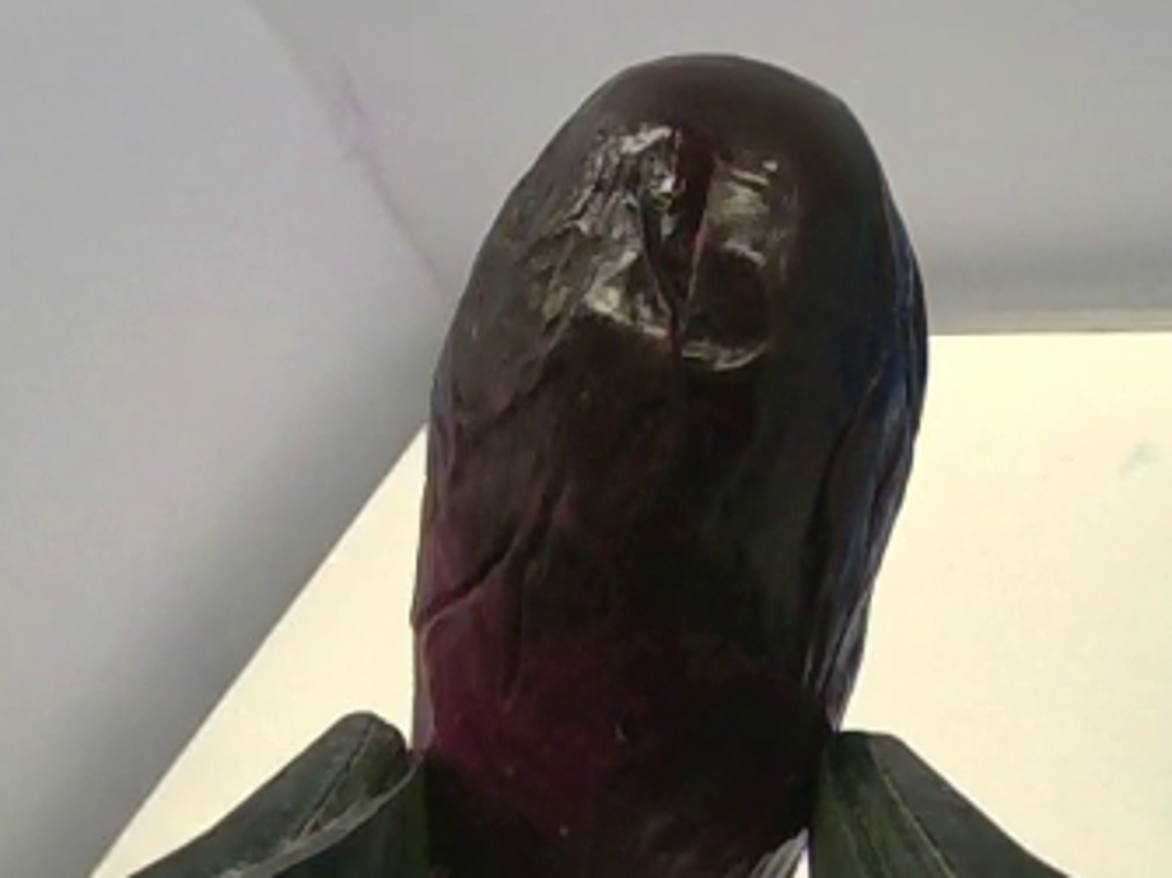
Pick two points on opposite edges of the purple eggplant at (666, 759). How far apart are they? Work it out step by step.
Actual size ≈ 3.5 cm
Edge pixels: (417, 710), (809, 788)
Size in pixels = √((809 − 417)² + (788 − 710)²) = 400 px
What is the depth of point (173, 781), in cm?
77.7
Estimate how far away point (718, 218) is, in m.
0.11
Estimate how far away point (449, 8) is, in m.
0.77
